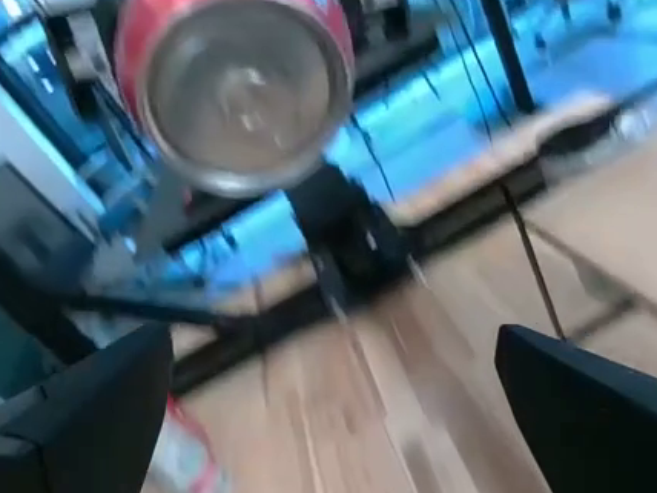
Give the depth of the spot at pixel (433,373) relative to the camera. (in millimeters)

It's roughly 493 mm from the lens.

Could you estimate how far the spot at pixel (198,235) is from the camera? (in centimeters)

102.3 cm or so.

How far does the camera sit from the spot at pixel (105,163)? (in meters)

It's about 3.293 m away.

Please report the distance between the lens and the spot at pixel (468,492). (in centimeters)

About 38.7 cm.

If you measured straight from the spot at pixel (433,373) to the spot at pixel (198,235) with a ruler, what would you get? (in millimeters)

They're about 665 mm apart.

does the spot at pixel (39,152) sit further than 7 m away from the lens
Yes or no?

no

